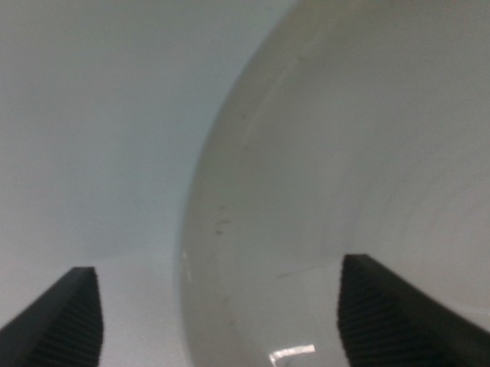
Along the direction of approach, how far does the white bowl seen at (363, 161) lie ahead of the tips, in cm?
1.7
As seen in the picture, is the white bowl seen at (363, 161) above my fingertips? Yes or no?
Yes.
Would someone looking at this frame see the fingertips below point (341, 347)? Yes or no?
No.
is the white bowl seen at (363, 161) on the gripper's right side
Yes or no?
Yes.
